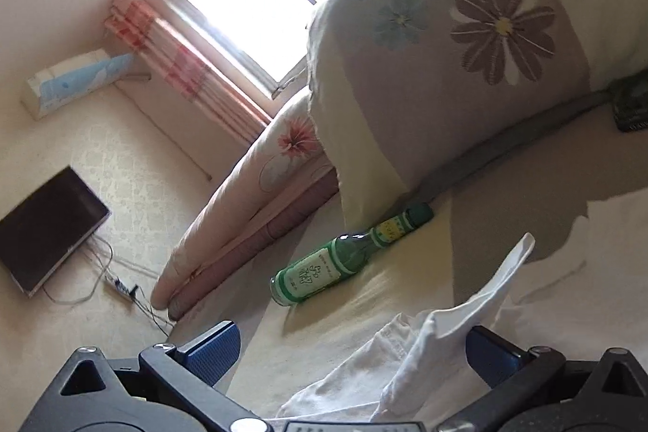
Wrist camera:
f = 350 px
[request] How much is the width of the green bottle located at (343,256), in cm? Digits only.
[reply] 4
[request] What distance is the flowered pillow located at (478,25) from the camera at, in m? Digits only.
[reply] 0.26
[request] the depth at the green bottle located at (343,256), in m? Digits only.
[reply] 0.40
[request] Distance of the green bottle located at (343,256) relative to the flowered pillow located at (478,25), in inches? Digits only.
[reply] 11
